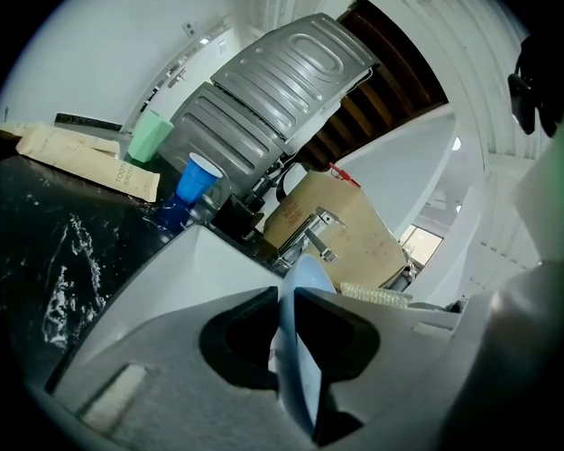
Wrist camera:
(1) Say which is more distant from the camera: the blue cup at [198, 182] or the tap at [318, 231].
A: the blue cup
B: the tap
Solution: B
(2) What distance is the spot at [201, 281] from the camera at?
A: 0.255 m
B: 1.027 m
C: 0.512 m
Solution: A
(3) For this image, determine the depth of the spot at [273, 279].
A: 0.494 m
B: 0.190 m
C: 0.306 m
D: 0.798 m
Solution: C
(4) Is the spot at [235, 276] or is the spot at [319, 230] the farther one from the camera?
A: the spot at [235, 276]
B: the spot at [319, 230]
Solution: B
